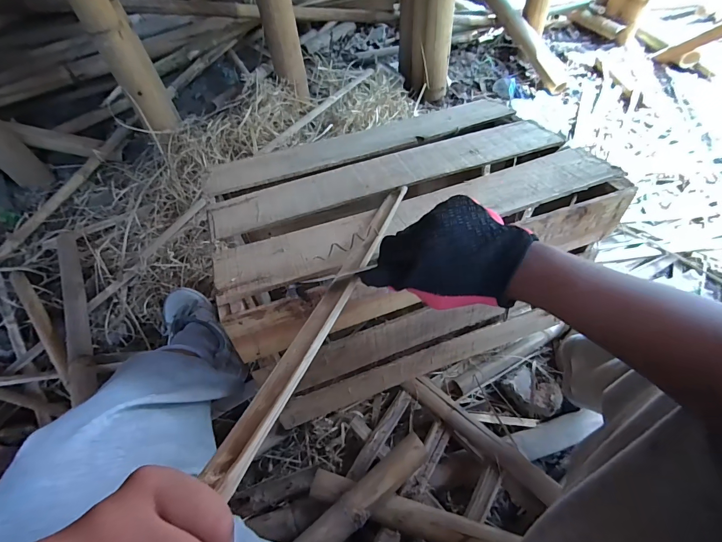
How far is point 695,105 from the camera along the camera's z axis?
1353 mm

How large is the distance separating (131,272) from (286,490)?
65.8 centimetres

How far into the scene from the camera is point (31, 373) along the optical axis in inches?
30.86

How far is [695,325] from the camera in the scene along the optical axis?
25.6cm

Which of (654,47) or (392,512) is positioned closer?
(392,512)

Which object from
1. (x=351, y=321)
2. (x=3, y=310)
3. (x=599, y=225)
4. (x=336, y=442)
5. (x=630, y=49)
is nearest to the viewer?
(x=351, y=321)

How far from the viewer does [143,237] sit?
3.187 ft

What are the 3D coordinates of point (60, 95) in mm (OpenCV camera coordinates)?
(-1160, -680, 1384)

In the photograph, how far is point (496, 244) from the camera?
30.2 centimetres

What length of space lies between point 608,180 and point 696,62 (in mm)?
1569

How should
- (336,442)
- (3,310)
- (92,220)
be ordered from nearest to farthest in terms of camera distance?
(336,442) → (3,310) → (92,220)

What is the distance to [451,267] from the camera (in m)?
0.300

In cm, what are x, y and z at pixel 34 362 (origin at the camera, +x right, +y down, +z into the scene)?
(-72.7, 20.3, 79.8)

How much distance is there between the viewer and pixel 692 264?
91.3cm

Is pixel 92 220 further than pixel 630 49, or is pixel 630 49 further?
pixel 630 49

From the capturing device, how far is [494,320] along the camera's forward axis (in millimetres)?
649

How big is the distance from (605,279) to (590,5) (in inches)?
77.71

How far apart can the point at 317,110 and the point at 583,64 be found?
46.35 inches

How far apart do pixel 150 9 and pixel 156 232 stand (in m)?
0.668

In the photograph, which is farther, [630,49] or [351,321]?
[630,49]

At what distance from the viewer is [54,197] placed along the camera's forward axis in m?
1.113

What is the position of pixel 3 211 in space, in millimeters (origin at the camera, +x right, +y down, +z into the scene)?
(-1055, -175, 1058)

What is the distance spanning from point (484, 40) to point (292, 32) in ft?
3.522
